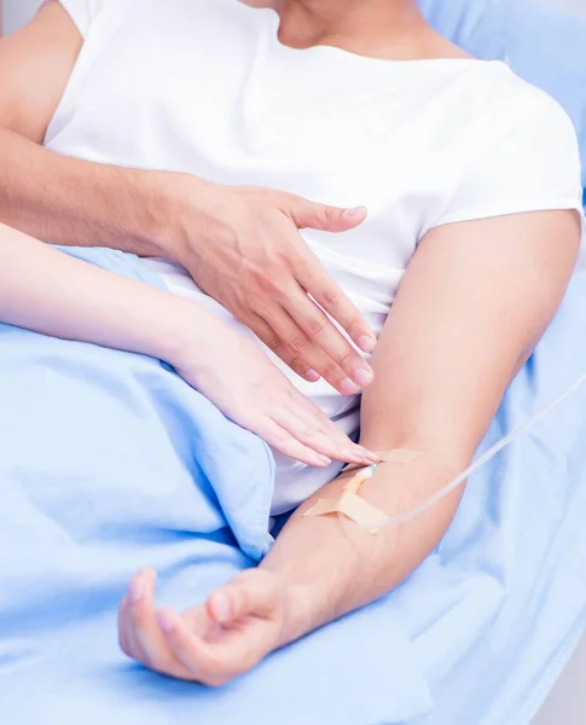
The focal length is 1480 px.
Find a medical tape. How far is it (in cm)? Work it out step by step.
Position in the image: (353, 503)
Opposite edges: (306, 511), (387, 515)
Apparent span = √((387 - 306)² + (515 - 511)²) = 81 px
Real span ≈ 5.7 cm
Distance from the camera = focal length · real span / apparent span = 1480 · 5.7 / 81 = 104.1 cm
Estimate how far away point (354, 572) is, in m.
1.00
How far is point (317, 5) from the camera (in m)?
1.33
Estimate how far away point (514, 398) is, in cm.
123.8
